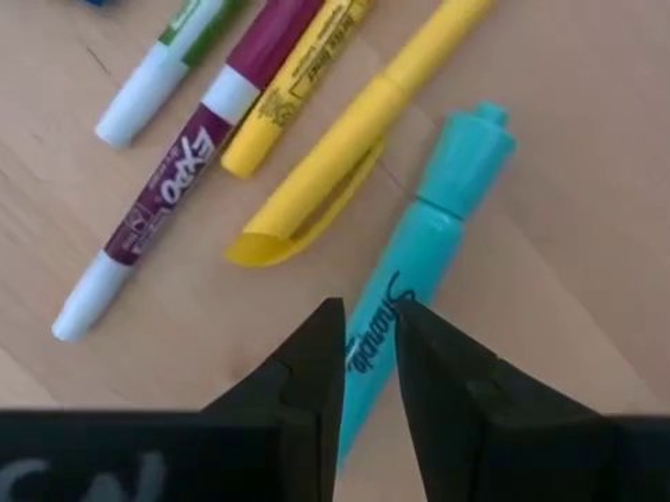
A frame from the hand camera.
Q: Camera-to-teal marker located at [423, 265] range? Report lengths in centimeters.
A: 11.3 centimetres
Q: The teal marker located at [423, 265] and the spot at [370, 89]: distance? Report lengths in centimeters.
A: 4.7 centimetres
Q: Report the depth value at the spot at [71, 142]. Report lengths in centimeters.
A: 12.5 centimetres
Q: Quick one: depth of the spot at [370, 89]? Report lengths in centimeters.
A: 11.7 centimetres
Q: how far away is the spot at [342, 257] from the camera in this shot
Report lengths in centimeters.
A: 12.8 centimetres
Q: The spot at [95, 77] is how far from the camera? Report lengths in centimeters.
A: 12.2 centimetres
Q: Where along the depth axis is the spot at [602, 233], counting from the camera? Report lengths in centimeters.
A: 12.7 centimetres
